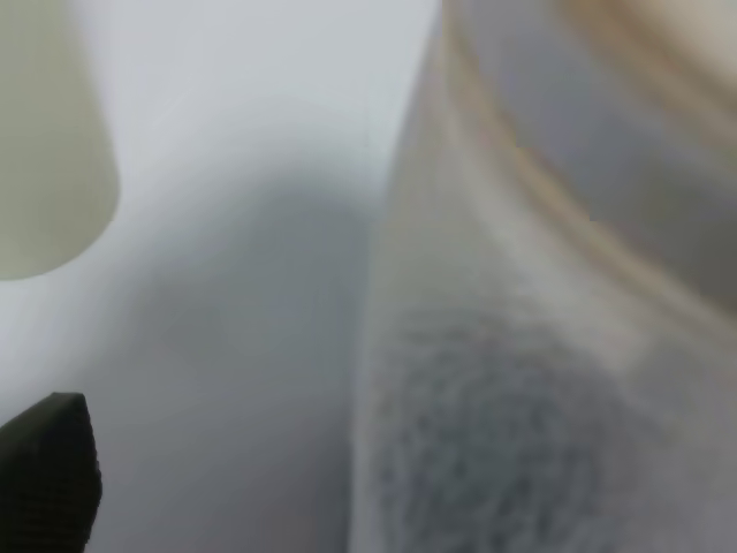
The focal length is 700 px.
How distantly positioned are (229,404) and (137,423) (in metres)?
0.023

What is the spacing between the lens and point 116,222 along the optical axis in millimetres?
211

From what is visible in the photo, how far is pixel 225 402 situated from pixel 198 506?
0.090 feet

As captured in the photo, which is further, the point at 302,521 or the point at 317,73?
the point at 317,73

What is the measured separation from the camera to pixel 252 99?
9.62 inches

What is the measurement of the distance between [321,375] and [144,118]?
0.107 m

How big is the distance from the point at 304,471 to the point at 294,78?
0.140 meters

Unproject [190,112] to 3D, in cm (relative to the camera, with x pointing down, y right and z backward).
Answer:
(-5.5, -6.1, -23.7)

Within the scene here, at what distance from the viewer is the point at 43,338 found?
0.190 meters

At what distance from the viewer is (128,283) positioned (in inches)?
7.95

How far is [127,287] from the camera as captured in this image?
0.201 m

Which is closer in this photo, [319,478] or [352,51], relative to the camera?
[319,478]

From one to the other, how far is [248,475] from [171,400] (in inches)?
1.14

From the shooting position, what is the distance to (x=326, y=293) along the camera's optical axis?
0.690 ft

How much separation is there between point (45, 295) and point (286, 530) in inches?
3.66

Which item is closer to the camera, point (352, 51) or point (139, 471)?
point (139, 471)

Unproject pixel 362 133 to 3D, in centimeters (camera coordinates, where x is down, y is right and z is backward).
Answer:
(-5.0, -0.3, -24.5)

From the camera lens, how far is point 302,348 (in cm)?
20.0

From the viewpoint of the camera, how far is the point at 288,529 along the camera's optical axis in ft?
0.568

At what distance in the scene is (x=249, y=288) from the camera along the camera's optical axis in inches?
8.16

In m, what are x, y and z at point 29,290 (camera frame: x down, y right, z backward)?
(0.004, -0.095, -0.196)
